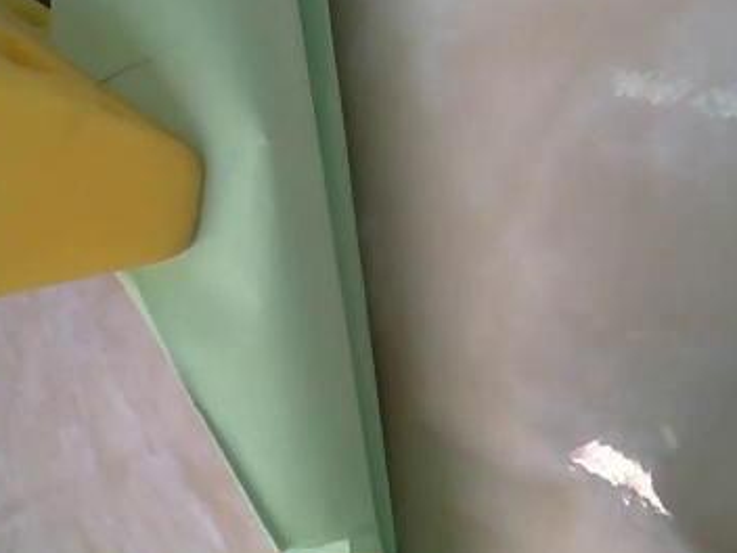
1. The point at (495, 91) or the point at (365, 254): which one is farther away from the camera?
point at (365, 254)
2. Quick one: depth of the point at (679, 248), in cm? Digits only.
9.6
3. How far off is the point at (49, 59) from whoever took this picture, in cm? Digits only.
10.7
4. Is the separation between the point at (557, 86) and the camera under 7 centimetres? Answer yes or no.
No
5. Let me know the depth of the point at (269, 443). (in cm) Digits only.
11.9
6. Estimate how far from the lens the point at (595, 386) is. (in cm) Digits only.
10.6
